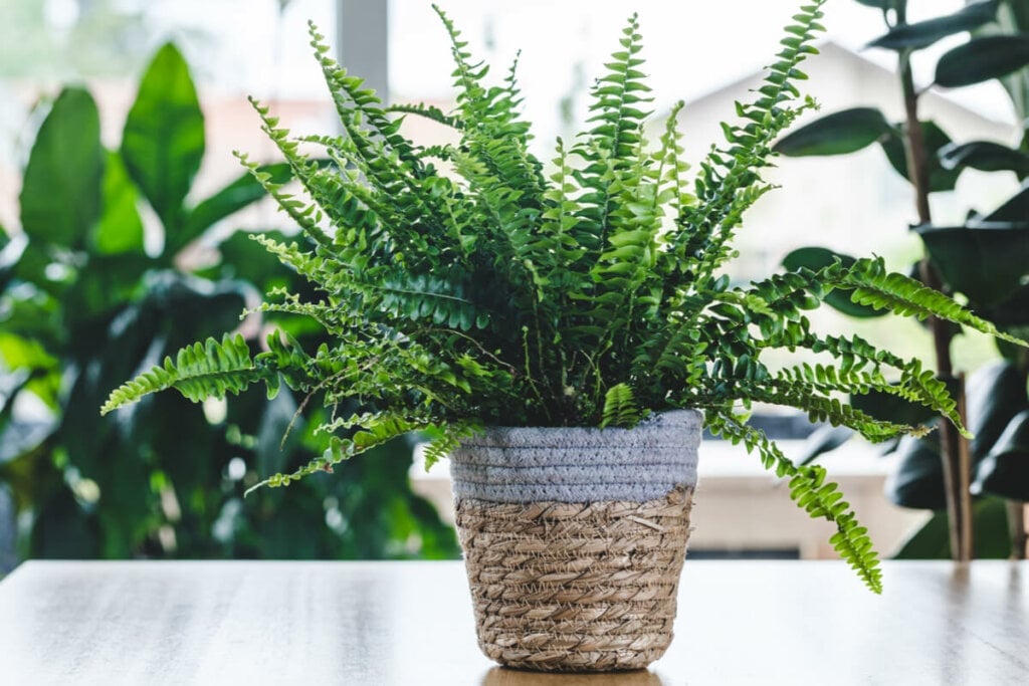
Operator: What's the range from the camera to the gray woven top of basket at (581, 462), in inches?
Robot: 39.7 inches
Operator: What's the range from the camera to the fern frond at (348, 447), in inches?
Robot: 38.9 inches
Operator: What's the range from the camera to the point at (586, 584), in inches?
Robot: 39.7 inches
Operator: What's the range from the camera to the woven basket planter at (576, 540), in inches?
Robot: 39.7 inches
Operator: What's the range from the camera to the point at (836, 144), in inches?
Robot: 65.8 inches
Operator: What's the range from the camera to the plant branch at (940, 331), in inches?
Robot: 68.1 inches
